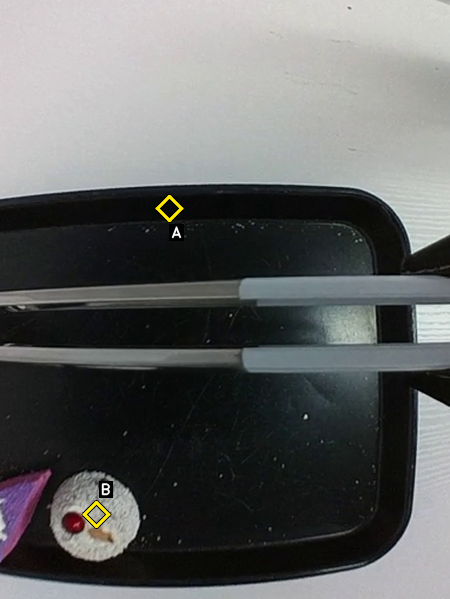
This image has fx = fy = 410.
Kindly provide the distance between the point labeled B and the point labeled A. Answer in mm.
184
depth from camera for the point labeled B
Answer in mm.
196
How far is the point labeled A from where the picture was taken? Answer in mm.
239
